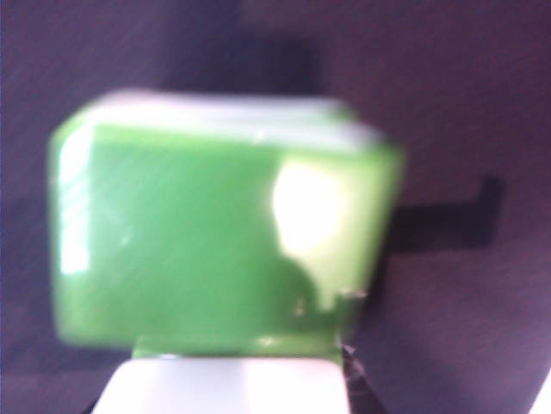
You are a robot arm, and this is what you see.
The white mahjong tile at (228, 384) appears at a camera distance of 6.2 cm.
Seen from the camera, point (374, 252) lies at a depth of 11.0 cm.
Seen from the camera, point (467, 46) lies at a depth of 9.2 cm.
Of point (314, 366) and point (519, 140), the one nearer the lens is point (314, 366).
